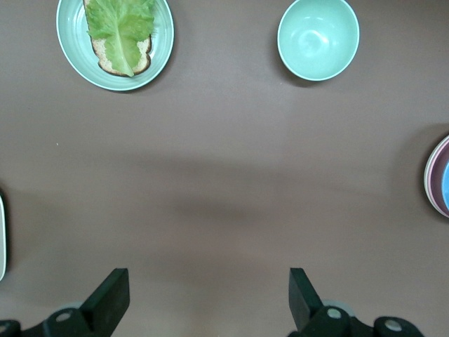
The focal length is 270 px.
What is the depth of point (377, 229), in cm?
56.3
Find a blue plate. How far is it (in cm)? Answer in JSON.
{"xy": [74, 38], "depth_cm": 46.8}
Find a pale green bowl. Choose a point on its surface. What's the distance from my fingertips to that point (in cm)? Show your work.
Where the fingertips would meet: at (209, 274), depth: about 16.4 cm
Pale green bowl: at (318, 31), depth: about 47.0 cm
Forward = object depth - fingertip depth = 47.0 - 16.4 = 30.6 cm
Right of the fingertips: about 17.1 cm
Down from the fingertips: about -30.5 cm
Straight-line distance = sqrt(forward^2 + right^2 + down^2) = sqrt(30.6^2 + 17.1^2 + (-30.5)^2) = 46.5 cm
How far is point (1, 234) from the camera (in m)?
0.546
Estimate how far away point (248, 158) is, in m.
0.529
